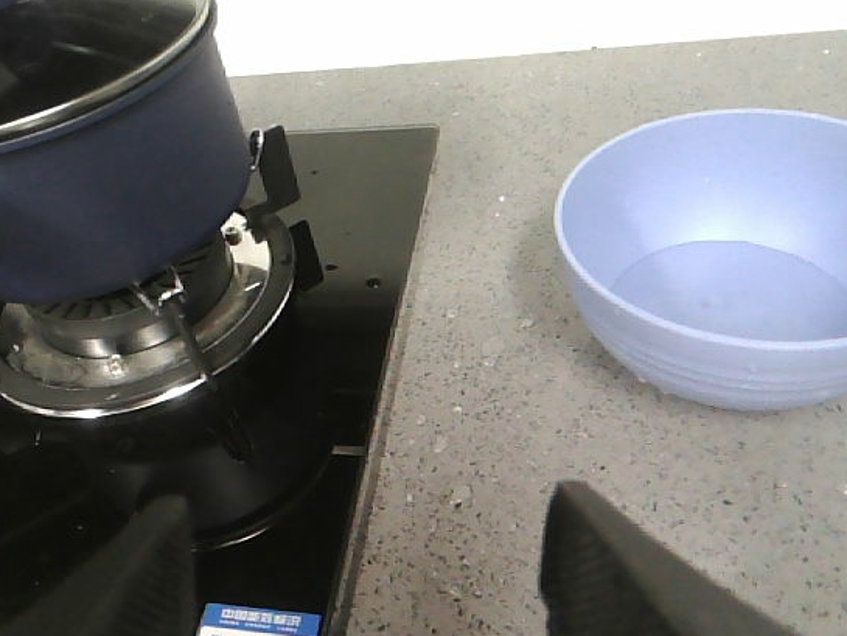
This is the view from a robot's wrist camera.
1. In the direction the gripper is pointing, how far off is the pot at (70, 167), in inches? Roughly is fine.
About 8 inches, forward only.
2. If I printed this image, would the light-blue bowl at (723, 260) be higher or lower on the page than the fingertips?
In the image, the light-blue bowl at (723, 260) appears higher than the fingertips.
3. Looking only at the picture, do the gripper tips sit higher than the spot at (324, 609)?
Yes.
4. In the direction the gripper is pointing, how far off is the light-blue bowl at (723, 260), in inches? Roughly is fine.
About 10 inches, forward only.
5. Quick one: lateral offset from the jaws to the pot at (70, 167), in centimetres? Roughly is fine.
Roughly 11 centimetres to the left for the pot at (70, 167).
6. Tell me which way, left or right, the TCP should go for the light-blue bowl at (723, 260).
Easy: right.
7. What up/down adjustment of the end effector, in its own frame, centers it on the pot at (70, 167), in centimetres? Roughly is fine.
The up/down move of the end effector in its own frame that lines it up with the pot at (70, 167) is 3 centimetres up.
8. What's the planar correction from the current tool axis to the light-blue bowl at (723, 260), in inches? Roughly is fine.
The alignment correction needed for the light-blue bowl at (723, 260) in the gripper's own frame is 7 inches to the right and 1 inch down.
